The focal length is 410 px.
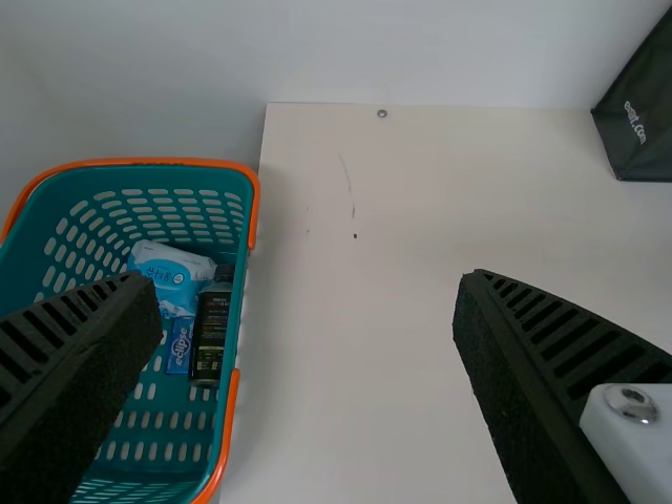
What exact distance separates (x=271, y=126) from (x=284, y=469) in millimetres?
434

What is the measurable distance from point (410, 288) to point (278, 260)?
0.16m

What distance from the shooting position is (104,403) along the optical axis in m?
0.09

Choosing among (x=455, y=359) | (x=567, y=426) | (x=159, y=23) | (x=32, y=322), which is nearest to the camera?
(x=567, y=426)

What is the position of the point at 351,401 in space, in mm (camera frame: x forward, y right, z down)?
(417, 15, 159)

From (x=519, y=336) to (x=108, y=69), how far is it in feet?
2.09

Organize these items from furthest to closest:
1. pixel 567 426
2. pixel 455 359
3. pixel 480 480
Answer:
pixel 455 359 > pixel 480 480 > pixel 567 426

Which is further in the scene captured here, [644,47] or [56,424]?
[644,47]

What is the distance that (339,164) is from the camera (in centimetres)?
55.6

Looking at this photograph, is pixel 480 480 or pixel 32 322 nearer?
pixel 32 322

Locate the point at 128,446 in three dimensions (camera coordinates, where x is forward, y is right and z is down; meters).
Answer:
(0.516, -0.264, 0.256)

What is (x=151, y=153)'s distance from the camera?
703 millimetres

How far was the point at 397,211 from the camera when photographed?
0.52 meters

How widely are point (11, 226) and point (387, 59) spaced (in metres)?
0.48

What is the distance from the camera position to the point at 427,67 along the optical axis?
1.797 feet

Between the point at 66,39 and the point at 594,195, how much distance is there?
710mm

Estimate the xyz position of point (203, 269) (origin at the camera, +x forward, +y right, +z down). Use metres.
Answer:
(0.589, -0.191, 0.034)

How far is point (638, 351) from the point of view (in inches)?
3.00

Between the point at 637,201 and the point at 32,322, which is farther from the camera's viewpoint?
the point at 637,201

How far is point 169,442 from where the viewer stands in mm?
518

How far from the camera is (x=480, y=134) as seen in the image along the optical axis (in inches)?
22.93

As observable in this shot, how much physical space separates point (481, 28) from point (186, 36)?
36.5cm

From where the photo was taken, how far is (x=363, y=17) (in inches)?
19.11
